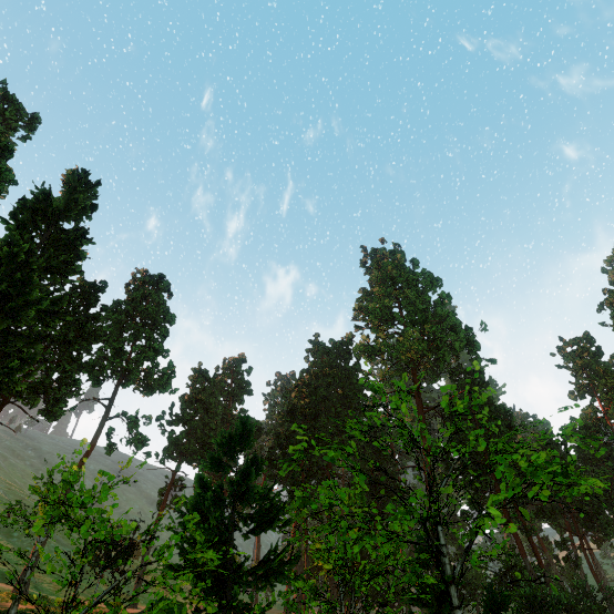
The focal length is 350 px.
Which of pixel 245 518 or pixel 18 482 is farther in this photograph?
pixel 18 482

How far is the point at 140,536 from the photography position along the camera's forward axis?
861 centimetres

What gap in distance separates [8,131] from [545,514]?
8161cm

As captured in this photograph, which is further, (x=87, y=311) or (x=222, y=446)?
(x=87, y=311)

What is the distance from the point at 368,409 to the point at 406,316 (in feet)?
49.5

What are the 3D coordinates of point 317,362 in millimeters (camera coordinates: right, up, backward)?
(1778, -9189, -59180)

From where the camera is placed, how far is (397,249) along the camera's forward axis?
64.4m

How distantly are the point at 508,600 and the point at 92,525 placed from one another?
17130mm

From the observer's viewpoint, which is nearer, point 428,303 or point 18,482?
point 428,303

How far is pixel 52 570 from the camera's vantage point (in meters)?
6.71

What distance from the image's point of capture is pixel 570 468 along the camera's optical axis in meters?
11.4

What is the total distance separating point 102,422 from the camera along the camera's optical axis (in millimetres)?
34661

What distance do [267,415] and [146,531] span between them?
207 ft

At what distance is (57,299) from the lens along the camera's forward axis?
27.7 meters

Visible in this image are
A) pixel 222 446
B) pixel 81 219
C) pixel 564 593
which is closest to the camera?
pixel 222 446

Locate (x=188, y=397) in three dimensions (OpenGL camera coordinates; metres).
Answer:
(-14.60, -11.12, -44.50)

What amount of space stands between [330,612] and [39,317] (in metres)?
27.6

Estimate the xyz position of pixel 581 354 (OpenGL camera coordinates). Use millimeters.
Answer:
(44119, -7495, -57201)

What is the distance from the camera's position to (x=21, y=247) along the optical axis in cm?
2553

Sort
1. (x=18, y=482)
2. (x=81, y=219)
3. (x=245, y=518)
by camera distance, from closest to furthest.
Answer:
(x=245, y=518), (x=81, y=219), (x=18, y=482)

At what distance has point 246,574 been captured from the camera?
18078 mm

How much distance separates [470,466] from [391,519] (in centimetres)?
4061

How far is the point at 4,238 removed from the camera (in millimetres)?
25847
